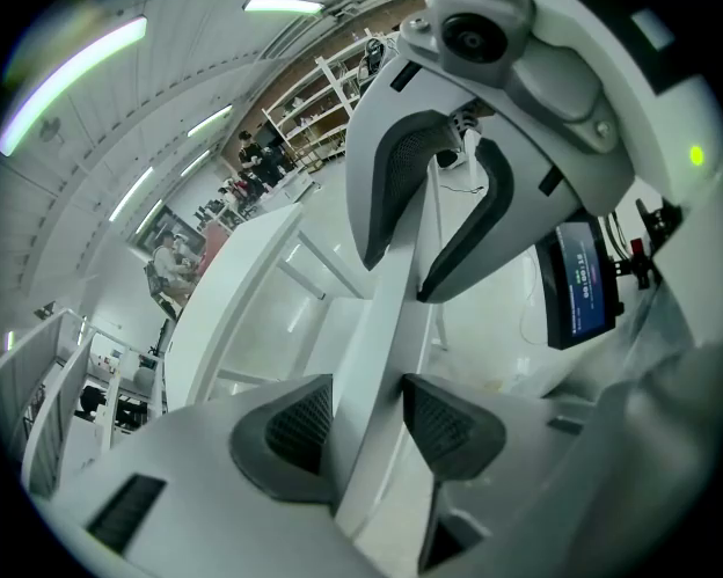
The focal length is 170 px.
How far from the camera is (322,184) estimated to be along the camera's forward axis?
285.7cm

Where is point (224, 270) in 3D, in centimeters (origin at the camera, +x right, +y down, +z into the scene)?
(-53.5, -7.1, 58.3)

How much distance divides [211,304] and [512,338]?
1.264m

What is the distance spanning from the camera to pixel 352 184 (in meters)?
0.080

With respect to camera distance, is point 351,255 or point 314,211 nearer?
point 351,255

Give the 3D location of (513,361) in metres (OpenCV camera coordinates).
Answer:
(0.708, 0.346, 0.622)

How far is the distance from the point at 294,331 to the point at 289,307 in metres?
0.285

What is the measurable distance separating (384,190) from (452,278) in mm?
58

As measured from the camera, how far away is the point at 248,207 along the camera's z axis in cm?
428.3

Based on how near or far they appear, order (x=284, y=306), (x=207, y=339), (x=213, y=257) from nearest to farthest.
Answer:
1. (x=207, y=339)
2. (x=284, y=306)
3. (x=213, y=257)

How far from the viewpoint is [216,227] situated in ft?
6.505

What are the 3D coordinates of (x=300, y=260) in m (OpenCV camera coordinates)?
(-0.663, -0.315, 1.837)

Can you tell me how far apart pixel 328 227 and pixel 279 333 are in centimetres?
124.1

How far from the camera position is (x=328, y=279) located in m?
1.468

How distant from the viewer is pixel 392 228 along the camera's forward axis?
102 millimetres

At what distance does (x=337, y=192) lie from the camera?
2355 mm

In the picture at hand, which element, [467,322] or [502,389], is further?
[467,322]

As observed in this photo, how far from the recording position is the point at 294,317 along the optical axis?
142.2cm

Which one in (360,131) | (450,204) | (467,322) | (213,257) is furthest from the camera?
(213,257)

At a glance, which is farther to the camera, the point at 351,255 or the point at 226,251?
the point at 351,255

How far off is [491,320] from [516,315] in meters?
0.135

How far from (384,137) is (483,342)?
0.958 metres

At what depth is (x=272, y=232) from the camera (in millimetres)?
485
